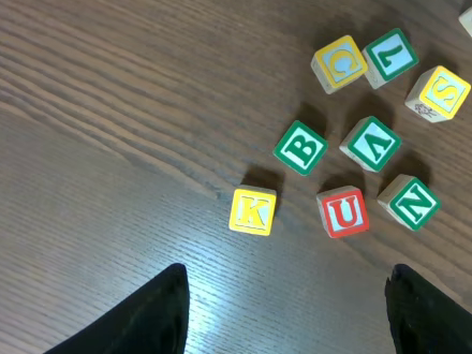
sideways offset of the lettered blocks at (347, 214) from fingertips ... Right: 4.4 cm
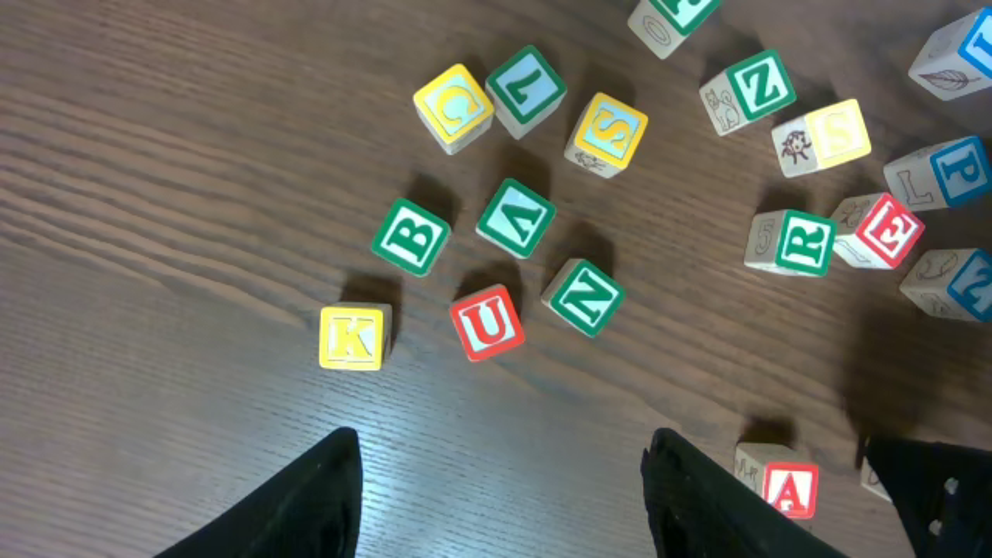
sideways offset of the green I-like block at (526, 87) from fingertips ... Right: 1.3 cm
